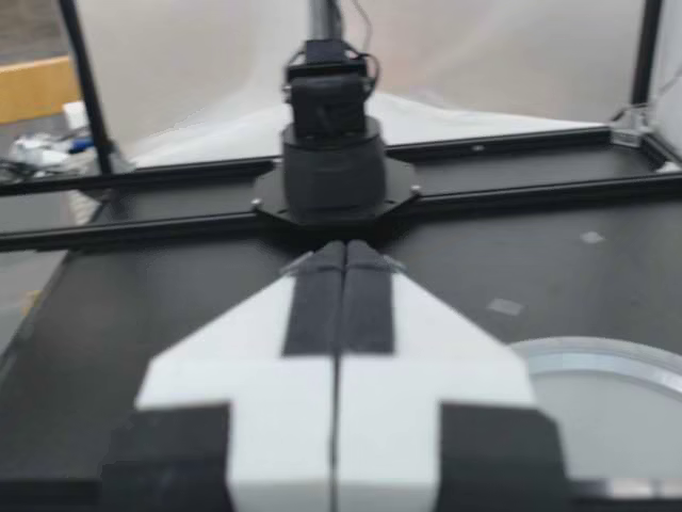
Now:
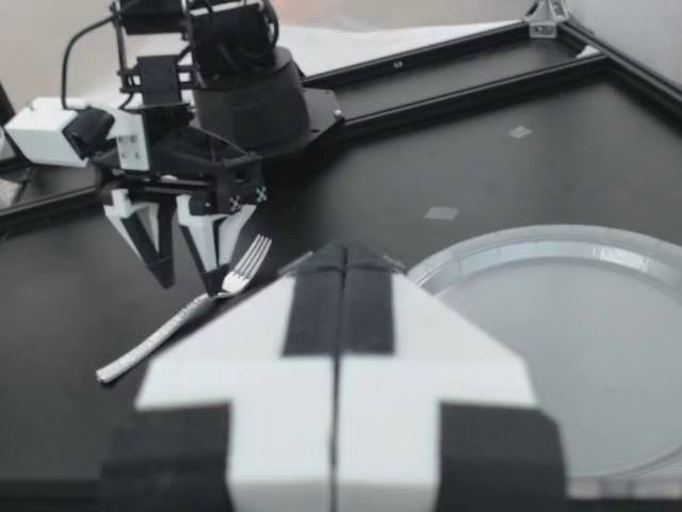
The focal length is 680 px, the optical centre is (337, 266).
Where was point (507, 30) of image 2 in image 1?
[590, 132]
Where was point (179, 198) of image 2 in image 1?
moved
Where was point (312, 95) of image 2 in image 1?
[394, 166]
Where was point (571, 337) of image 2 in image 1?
[624, 459]
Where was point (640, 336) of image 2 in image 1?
out of view
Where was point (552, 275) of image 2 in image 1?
[611, 391]
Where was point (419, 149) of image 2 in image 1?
[490, 237]
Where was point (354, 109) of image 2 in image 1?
[430, 186]
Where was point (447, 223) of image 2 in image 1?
[511, 318]
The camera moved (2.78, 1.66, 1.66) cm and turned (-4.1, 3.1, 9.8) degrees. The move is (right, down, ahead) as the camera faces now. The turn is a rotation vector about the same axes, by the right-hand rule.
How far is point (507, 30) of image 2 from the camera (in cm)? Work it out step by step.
Same point in image 1: (590, 132)
Lens distortion: small
With the camera's turn undone = (590, 132) rotated by (4.1, -3.1, -9.8) degrees = (523, 45)
Shift in x = 523 - 507 = 16 px
Pixels from centre = 523 - 337 = 186 px
Depth = (focal length * move right - pixels from centre * move ahead) / shift = (680 * 2.78 - 186 * 1.66) / 16 = (1890.4 - 308.76) / 16 = 1581.64 / 16 = 98.9 cm
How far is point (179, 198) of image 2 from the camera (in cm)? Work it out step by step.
Same point in image 1: it moved, so can't triangulate
Estimated depth: about 51.7 cm
